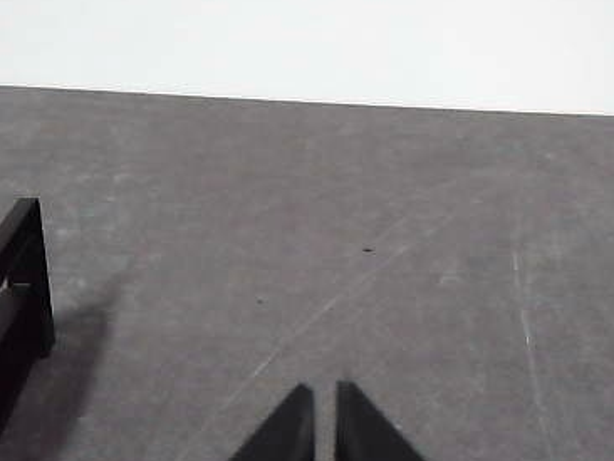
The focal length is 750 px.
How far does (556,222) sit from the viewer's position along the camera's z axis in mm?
532

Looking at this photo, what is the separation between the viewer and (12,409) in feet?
1.083

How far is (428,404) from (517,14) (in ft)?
1.569

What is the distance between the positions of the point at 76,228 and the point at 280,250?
13.0 centimetres

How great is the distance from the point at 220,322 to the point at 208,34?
0.394 meters

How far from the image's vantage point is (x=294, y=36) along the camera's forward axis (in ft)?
2.342

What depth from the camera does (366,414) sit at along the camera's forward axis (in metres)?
0.108

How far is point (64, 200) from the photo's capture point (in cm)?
51.4

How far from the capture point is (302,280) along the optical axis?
0.440m

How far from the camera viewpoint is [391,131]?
68.4cm

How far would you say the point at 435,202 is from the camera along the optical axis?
549 mm

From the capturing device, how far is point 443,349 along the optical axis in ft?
1.272

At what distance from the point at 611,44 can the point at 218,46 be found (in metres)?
0.374

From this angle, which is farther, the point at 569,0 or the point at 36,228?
the point at 569,0

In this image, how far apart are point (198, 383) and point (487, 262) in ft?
0.689

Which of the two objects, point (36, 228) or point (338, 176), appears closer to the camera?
point (36, 228)

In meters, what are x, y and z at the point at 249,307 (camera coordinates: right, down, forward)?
(-0.031, 0.042, 0.411)

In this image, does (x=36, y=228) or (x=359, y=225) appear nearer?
(x=36, y=228)

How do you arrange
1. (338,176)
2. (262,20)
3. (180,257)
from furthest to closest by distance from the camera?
(262,20) > (338,176) > (180,257)

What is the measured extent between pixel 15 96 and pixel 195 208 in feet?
0.931

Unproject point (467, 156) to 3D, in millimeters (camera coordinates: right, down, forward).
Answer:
(136, -63, 639)

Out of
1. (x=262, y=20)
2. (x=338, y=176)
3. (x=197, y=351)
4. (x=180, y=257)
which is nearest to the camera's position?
(x=197, y=351)

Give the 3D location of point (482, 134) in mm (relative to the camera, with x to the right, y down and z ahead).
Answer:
(161, -88, 691)
